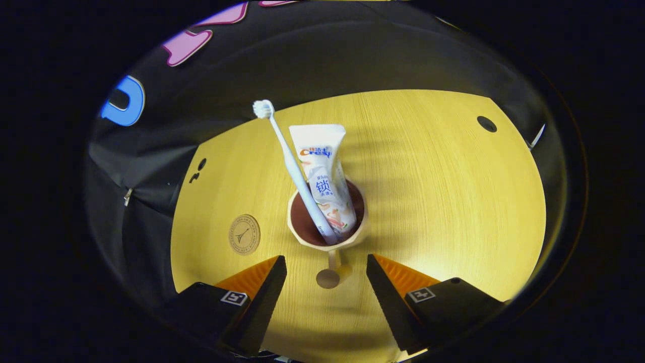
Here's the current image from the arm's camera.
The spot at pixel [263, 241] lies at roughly 27.3 cm from the camera.
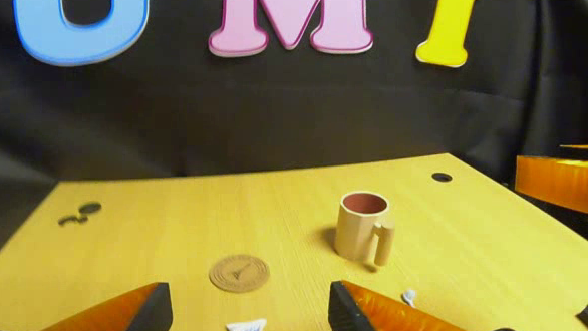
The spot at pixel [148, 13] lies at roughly 47.5 cm from the camera.
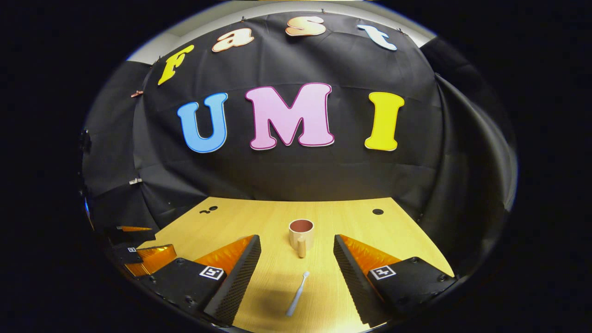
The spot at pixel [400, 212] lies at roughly 56.6 cm from the camera.
